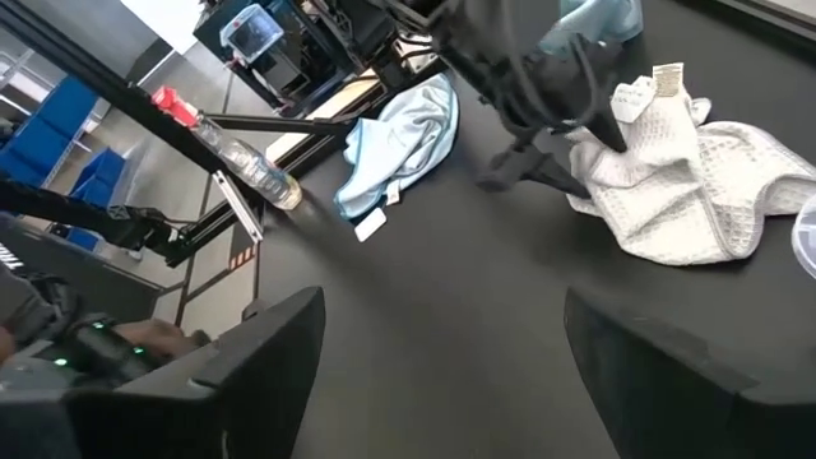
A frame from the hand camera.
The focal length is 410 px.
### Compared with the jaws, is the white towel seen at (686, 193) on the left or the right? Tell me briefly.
Going by the photo, right.

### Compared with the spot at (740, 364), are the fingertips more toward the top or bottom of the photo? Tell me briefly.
The fingertips are nearer the top of the photo than the spot at (740, 364).

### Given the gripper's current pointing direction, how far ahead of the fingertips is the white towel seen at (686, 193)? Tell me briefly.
Close to 9.4 inches.

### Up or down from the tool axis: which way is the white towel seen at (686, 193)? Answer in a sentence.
It's down in the gripper's frame.

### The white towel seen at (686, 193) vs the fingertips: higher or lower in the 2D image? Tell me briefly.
The white towel seen at (686, 193) is higher in the 2D image.

